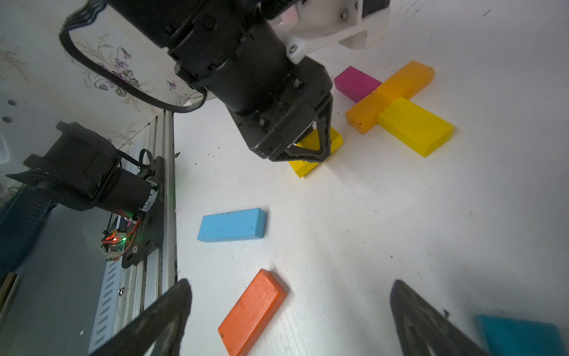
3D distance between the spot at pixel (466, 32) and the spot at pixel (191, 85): 29.5 cm
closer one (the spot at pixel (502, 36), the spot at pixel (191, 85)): the spot at pixel (191, 85)
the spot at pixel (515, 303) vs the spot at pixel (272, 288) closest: the spot at pixel (515, 303)
